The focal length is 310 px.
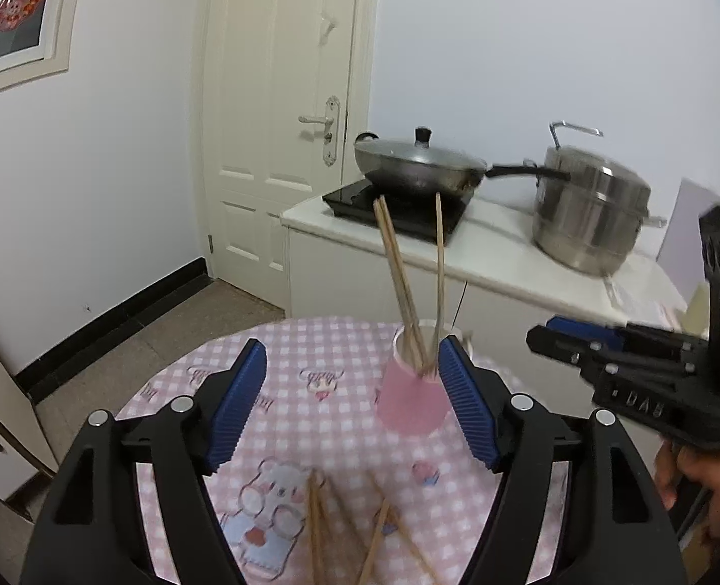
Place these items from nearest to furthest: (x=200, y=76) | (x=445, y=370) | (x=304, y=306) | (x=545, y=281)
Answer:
(x=445, y=370) → (x=545, y=281) → (x=304, y=306) → (x=200, y=76)

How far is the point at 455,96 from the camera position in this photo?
2.456 feet

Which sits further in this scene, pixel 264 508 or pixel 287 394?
pixel 287 394

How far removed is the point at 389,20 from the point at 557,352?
40.07 inches

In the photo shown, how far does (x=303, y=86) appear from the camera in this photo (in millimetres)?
927

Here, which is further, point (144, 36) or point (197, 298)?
point (197, 298)

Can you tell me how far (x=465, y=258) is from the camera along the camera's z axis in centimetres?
54.0

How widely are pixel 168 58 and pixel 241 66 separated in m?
0.43

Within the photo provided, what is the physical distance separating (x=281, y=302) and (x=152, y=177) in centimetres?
91.4

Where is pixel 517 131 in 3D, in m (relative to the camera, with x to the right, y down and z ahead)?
(0.454, -0.444, 0.723)

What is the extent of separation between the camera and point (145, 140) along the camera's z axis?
1.07 m

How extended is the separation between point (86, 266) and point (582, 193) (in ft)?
5.82

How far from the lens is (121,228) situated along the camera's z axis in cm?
114.4

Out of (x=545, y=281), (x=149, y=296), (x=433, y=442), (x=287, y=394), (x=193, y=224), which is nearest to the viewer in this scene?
(x=433, y=442)

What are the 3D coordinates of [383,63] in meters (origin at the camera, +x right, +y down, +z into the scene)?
(0.079, -0.703, 0.777)

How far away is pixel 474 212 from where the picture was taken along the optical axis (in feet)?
2.52

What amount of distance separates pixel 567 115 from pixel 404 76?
1.655ft

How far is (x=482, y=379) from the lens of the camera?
90mm

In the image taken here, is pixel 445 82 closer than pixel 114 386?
Yes

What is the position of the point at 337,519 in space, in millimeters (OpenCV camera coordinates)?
(-19, 213, 235)

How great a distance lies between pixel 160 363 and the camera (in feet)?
3.75

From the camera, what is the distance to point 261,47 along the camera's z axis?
900 mm

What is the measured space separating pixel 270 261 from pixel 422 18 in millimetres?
1201
